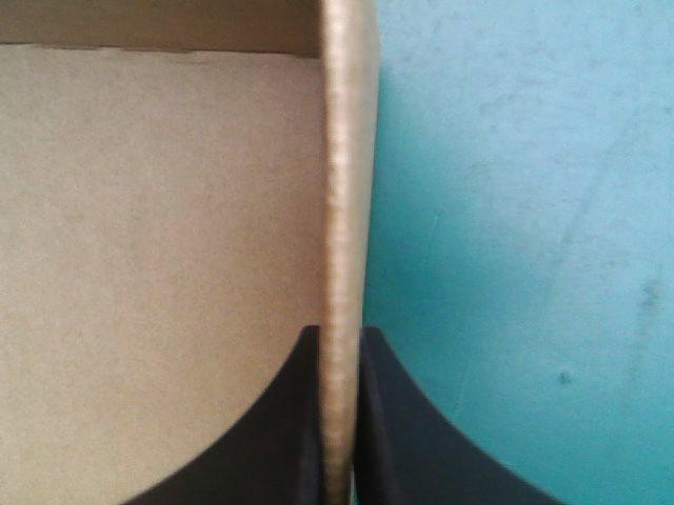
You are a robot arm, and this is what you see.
Depth estimate for the point at column 613, row 167, please. Give it in cm.
Answer: 16.4 centimetres
What's the depth to the point at column 436, row 282, in cm?
Answer: 17.7 centimetres
How much is the distance from the point at column 613, row 167 to the point at column 436, row 282, in cm?
Answer: 6.6 centimetres
For this image, determine the depth of the point at column 196, row 347. Give it in cm.
Answer: 18.9 centimetres
Camera distance of the point at column 629, row 88, in cm?
Answer: 16.1 centimetres
